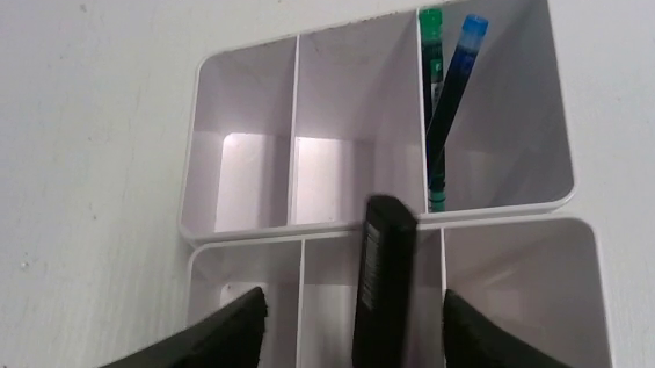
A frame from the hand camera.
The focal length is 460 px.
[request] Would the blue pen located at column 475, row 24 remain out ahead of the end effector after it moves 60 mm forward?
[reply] yes
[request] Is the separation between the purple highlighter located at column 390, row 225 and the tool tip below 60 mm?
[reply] yes
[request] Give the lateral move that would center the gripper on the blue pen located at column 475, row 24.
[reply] right by 1.9 in
